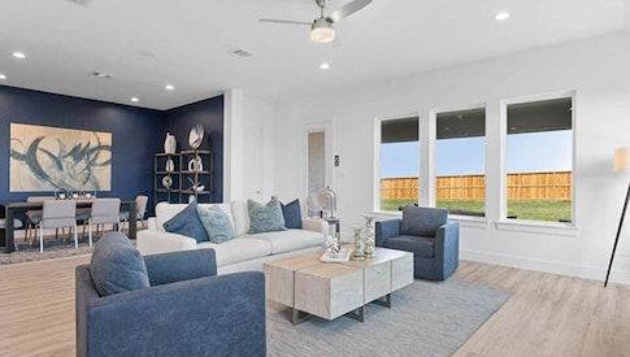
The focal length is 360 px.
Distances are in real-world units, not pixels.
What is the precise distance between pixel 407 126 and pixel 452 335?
168 inches

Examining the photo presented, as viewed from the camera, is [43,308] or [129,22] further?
[129,22]

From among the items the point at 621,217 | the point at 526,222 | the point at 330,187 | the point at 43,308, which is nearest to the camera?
the point at 43,308

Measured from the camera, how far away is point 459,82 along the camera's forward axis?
215 inches

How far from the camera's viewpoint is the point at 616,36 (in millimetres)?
4246

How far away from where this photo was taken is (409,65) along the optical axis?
17.9 ft

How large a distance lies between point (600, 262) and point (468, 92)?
274cm

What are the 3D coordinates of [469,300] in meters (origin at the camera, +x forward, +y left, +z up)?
(3.44, -1.48, -1.17)

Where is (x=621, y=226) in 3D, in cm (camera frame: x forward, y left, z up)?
(403, -340, -54)

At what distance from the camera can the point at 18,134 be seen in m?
6.96

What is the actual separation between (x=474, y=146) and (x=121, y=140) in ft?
24.4

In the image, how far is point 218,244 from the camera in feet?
12.4

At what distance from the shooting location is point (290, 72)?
5899mm

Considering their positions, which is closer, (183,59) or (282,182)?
(183,59)

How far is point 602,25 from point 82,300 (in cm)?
534

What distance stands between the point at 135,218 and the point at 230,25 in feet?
14.6

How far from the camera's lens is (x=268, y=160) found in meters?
7.88

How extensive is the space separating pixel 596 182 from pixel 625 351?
2.53 m

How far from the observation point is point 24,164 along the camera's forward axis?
7004mm

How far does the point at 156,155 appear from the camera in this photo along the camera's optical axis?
28.7ft

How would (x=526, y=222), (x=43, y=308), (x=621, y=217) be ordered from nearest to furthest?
(x=43, y=308)
(x=621, y=217)
(x=526, y=222)

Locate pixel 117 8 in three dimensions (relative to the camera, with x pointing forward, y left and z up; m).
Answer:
(3.74, 2.00, 1.72)

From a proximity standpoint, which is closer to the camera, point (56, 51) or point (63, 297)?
point (63, 297)
